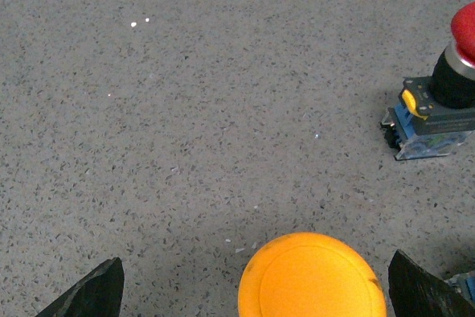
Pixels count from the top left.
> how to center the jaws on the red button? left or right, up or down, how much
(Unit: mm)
right: 94, up: 66
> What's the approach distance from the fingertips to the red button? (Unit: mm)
76
